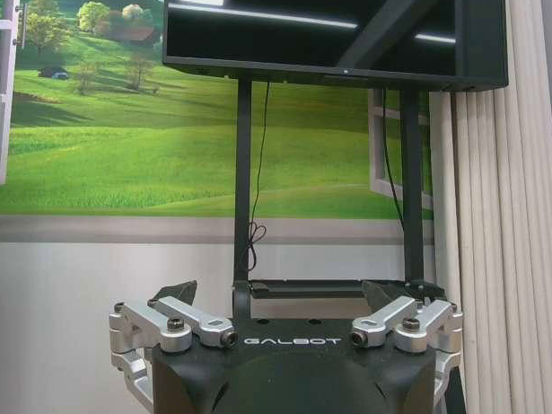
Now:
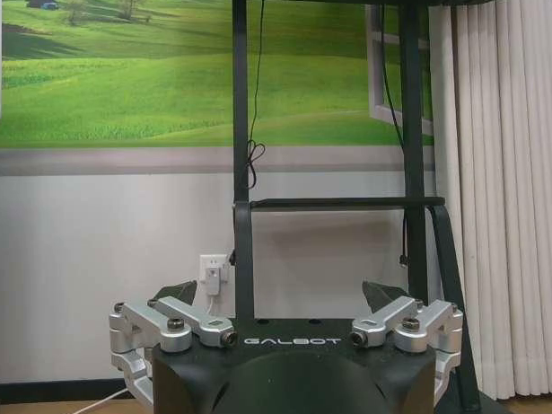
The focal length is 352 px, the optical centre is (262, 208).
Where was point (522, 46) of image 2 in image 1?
[519, 130]
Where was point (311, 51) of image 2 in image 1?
[314, 125]
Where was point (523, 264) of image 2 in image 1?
[524, 350]
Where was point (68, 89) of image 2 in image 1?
[73, 156]
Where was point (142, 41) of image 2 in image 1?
[148, 111]
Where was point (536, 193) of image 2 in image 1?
[535, 276]
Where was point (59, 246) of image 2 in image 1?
[55, 314]
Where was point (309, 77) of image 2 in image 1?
[311, 150]
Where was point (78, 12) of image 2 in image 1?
[88, 82]
